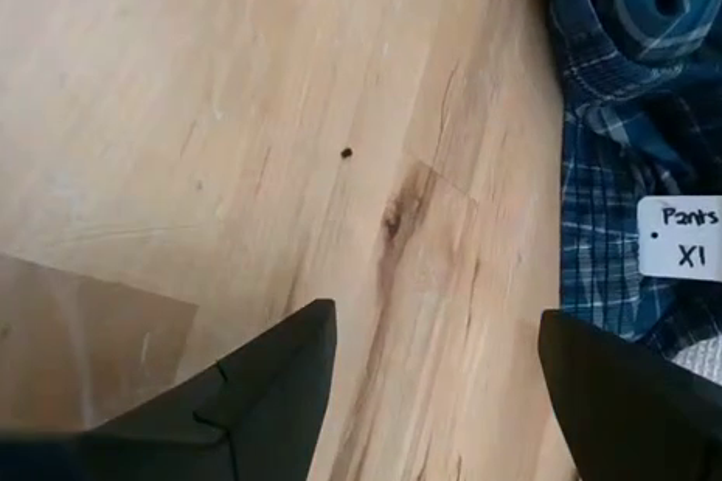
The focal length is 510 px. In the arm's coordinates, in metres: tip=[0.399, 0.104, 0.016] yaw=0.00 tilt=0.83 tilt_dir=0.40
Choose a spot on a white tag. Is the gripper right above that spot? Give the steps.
White tag: at (699, 239)
Going straight down, the gripper lands at: (339, 316)
Offset right in the image ≈ 0.148 m
Offset up in the image ≈ 0.018 m
Image right, in the arm's axes = (cos(yaw), sin(yaw)) = (cos(0.00), sin(0.00)) = (1.000, 0.000)
Image up, in the arm's axes = (-sin(yaw), cos(yaw)) = (0.000, 1.000)
Move = offset right × image right + offset up × image up = 0.148 × (1.000, 0.000) + 0.018 × (0.000, 1.000) = (0.148, 0.018) m
Goal = tip + move = (0.399, 0.104) + (0.148, 0.018) = (0.547, 0.122) m
Length of the move = √(0.148² + 0.018²) = 0.149 m
Lined up (within 0.02 m)? 0.149 ≥ 0.02, so no
